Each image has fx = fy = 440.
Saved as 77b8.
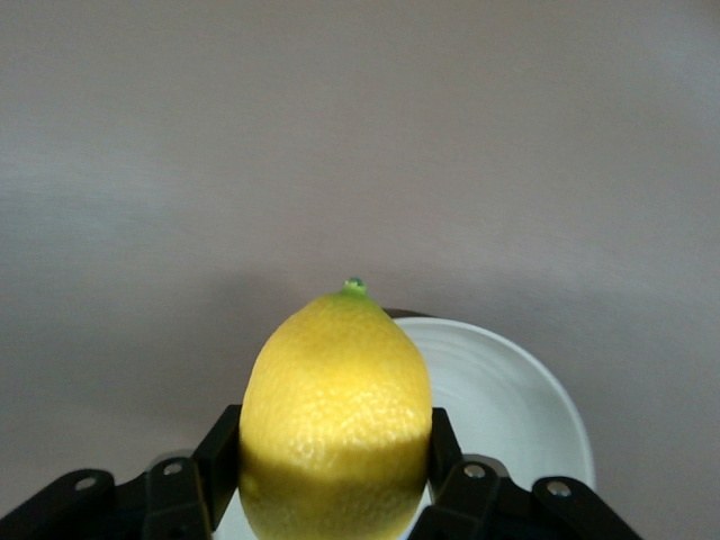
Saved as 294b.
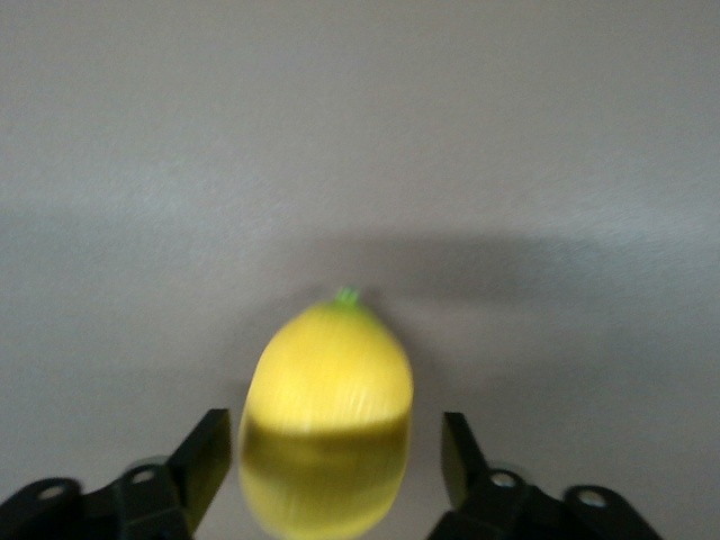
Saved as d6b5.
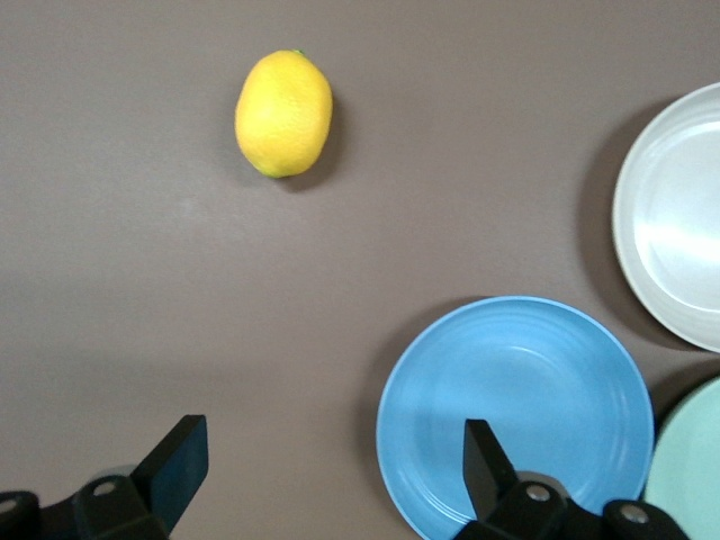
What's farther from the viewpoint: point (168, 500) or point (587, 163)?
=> point (587, 163)
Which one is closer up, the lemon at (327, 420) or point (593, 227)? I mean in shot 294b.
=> the lemon at (327, 420)
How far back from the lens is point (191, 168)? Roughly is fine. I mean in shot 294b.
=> 19 centimetres
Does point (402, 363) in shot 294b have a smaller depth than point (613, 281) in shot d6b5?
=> yep
